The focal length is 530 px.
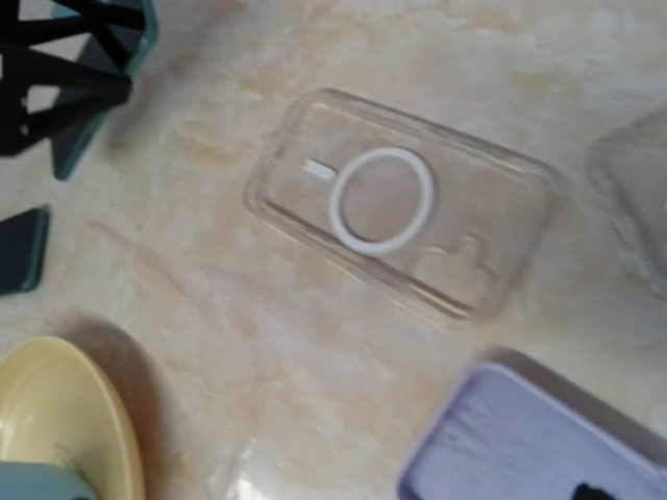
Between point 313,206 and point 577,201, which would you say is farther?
point 313,206

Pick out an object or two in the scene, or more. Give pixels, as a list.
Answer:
- clear case [401,203]

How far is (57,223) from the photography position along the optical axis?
0.40 m

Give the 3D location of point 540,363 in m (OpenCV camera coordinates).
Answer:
(0.086, 0.046, 0.205)

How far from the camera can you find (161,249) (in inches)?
12.96

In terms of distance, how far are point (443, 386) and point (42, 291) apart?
32.2 cm

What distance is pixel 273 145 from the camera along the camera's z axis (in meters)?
0.30

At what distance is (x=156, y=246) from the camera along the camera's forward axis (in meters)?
0.33

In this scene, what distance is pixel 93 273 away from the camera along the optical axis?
0.36 meters

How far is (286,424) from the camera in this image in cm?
25.5

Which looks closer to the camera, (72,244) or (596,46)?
(596,46)

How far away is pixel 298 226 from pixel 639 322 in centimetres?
17.0

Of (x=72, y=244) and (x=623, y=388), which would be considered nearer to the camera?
(x=623, y=388)

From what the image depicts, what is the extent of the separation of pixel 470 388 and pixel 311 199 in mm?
128

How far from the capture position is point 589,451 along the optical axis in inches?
7.26

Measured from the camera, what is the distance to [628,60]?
215mm

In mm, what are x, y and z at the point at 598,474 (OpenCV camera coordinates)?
(103, 85, 180)

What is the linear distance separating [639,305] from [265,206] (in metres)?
0.20
